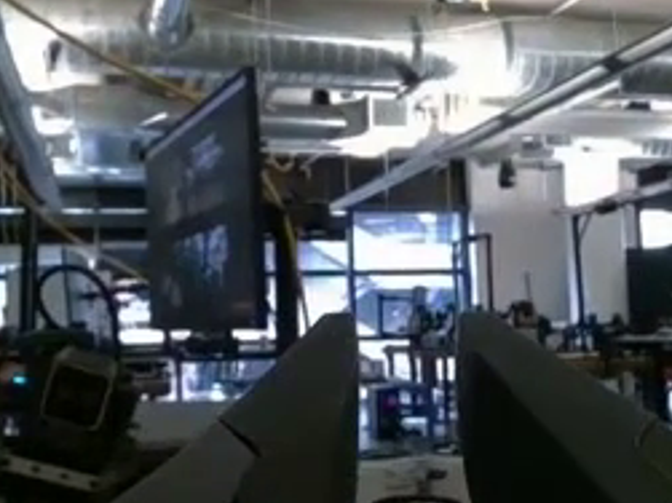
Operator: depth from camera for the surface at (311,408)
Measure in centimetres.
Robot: 7.9
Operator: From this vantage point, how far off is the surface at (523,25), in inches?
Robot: 175.0
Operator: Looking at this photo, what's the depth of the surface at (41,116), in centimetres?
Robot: 471.5
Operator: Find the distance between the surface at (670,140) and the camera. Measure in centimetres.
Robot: 524.2
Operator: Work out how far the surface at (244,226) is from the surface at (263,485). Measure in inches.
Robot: 46.6
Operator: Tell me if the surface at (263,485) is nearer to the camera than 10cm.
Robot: Yep.
